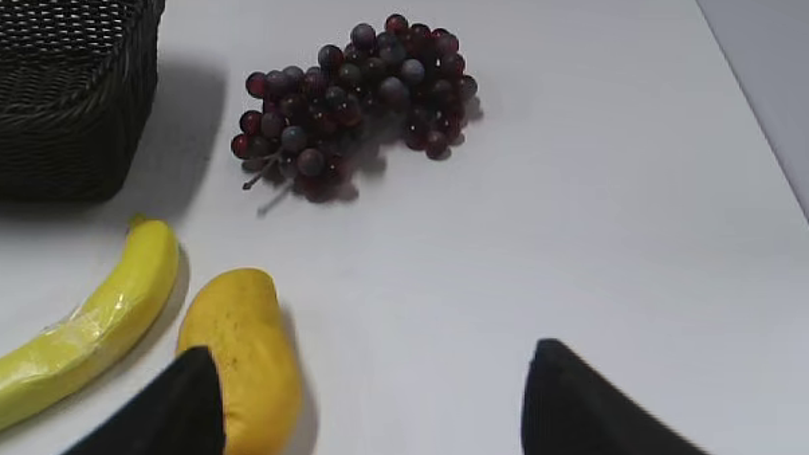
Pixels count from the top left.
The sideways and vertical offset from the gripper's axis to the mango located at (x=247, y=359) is 57 mm to the left and 94 mm down.
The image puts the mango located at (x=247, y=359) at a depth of 304 mm.
